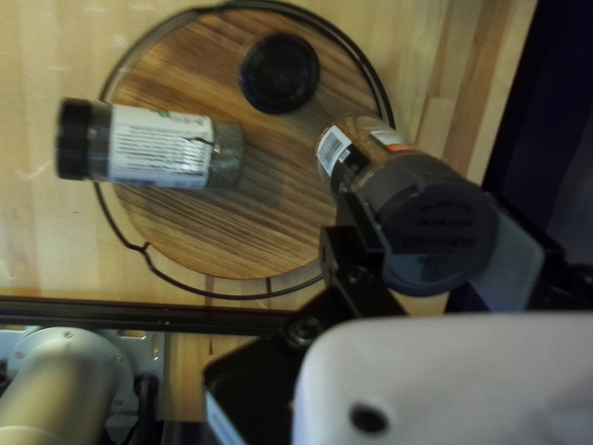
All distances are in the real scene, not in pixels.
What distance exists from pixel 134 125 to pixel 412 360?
0.816 feet

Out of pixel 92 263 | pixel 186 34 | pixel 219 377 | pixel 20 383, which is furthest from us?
pixel 92 263

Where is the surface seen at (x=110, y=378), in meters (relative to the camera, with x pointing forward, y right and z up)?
(0.413, -0.184, -0.154)

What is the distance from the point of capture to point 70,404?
346 millimetres

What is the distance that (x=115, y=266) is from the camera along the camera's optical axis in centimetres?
40.5

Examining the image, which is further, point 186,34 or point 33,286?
point 33,286

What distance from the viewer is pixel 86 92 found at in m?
0.343

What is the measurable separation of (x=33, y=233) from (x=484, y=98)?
16.62 inches

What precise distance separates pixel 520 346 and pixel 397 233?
0.079m

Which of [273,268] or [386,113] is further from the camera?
[273,268]

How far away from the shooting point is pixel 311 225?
1.261 ft

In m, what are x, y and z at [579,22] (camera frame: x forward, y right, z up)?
(0.530, 0.321, 0.230)

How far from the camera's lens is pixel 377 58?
36.5 centimetres

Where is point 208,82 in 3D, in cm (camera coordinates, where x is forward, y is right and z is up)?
(33.0, -6.8, 10.9)

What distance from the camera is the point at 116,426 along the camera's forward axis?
1.520 ft

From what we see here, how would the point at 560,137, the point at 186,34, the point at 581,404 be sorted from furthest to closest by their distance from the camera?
the point at 560,137
the point at 186,34
the point at 581,404

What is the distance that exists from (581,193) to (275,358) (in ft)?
1.727

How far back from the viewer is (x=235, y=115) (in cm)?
34.1

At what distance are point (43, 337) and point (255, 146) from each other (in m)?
0.276

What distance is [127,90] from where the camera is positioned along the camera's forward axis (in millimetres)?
323

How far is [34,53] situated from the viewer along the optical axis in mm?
327

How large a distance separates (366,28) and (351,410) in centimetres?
34.6
